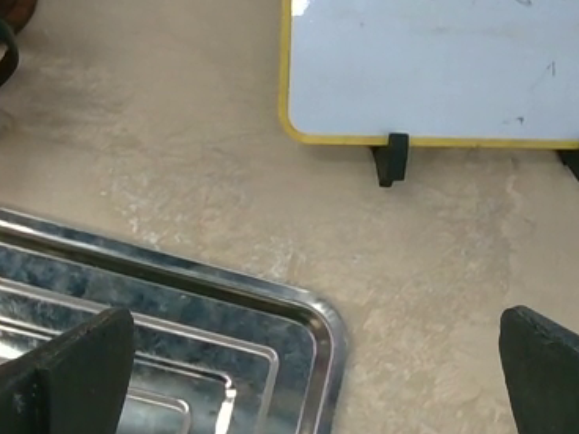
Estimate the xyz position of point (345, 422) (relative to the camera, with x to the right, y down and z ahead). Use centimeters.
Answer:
(3.5, 13.0, 38.4)

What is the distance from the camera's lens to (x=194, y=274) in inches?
15.27

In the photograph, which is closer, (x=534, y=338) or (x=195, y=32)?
(x=534, y=338)

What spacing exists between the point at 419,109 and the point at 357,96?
0.043 meters

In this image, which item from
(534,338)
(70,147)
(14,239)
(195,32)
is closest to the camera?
(534,338)

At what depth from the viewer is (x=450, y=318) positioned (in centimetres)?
41.3

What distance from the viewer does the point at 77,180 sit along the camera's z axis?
1.328 ft

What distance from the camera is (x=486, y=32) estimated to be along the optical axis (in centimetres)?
40.3

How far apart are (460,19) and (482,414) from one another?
25.8 cm

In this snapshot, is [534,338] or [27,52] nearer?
[534,338]

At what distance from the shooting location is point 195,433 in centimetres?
36.9

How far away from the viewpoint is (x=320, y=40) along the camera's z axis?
1.273ft

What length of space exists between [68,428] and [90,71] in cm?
35.7

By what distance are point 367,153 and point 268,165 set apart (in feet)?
0.234

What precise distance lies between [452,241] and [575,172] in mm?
107

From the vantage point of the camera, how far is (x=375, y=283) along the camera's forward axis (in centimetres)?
41.3

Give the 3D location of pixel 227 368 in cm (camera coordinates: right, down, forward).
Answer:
(-3.9, 9.5, 38.3)

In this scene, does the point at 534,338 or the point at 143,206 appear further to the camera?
the point at 143,206

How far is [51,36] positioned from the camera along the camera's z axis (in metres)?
0.430

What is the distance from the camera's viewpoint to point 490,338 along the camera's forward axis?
0.413 metres

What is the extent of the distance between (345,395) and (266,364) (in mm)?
54

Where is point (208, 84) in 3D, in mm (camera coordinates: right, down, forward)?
(-56, -92, 438)

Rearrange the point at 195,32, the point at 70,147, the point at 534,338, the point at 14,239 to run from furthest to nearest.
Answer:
the point at 195,32
the point at 70,147
the point at 14,239
the point at 534,338
